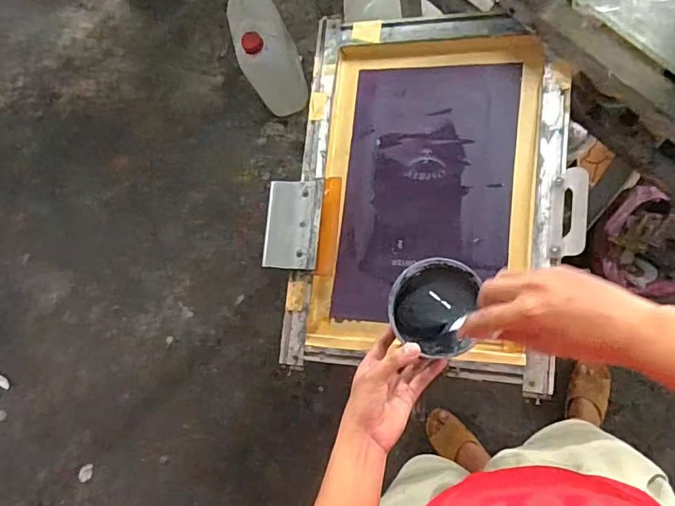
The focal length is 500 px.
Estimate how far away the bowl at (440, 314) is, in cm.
58.7
